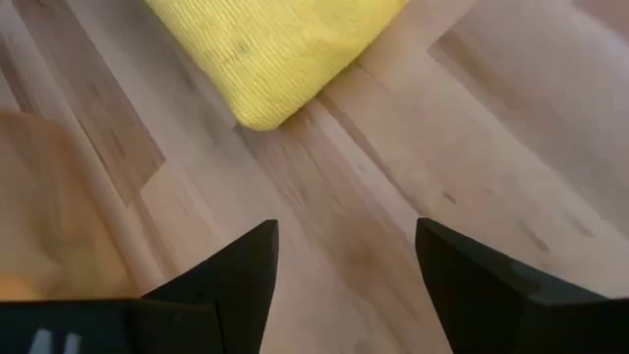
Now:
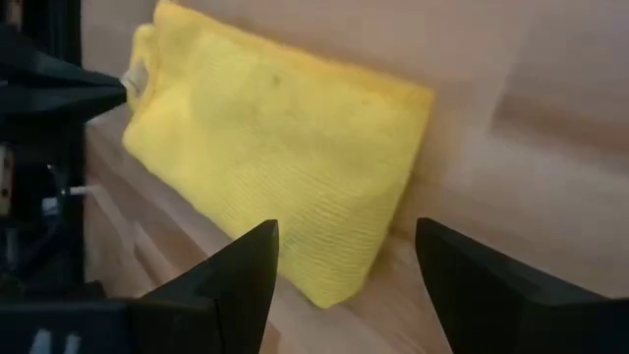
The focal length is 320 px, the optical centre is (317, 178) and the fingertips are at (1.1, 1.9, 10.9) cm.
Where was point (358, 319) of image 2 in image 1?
[254, 160]
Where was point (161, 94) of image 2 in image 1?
out of view
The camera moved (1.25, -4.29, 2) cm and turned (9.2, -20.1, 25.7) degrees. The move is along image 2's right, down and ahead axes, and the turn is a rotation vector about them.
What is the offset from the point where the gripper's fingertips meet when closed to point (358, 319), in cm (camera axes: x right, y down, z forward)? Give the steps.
Same point in image 1: (254, 160)
Lens distortion: small
Corrected for the turn = (254, 160) rotated by (-9.2, 20.1, -25.7) degrees = (374, 214)
Shift in y = 214 - 319 = -105 px
Pixels from centre = 214 - 178 = 36 px
Depth = (focal length * move down - pixels from centre * move ahead) / shift = (320 * (-4.29) - 36 * 2) / (-105) = (-1372.8 - 72) / (-105) = -1444.8 / (-105) = 13.8 cm
Right of the camera = (x - centre x) * depth / focal length = (358 - 317) * 13.8 / 320 = 1.8 cm
Down from the camera = (y - centre y) * depth / focal length = (319 - 178) * 13.8 / 320 = 6.1 cm
Offset = (right, down, depth) - fingertips = (1.8, 6.1, 13.8) - (1.1, 1.9, 10.9) = (0.7, 4.2, 2.9) cm
Is that point where the fingertips would close? no
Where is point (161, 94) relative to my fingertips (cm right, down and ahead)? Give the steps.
Same point in image 1: out of view, so can't triangulate
Depth ~ 21.0 cm
Right of the camera = (x - centre x) * depth / focal length = (161 - 317) * 21.0 / 320 = -10.2 cm
Down from the camera = (y - centre y) * depth / focal length = (94 - 178) * 21.0 / 320 = -5.5 cm
Offset = (right, down, depth) - fingertips = (-10.2, -5.5, 21.0) - (1.1, 1.9, 10.9) = (-11.3, -7.4, 10.1) cm
Is that point where the fingertips would close? no
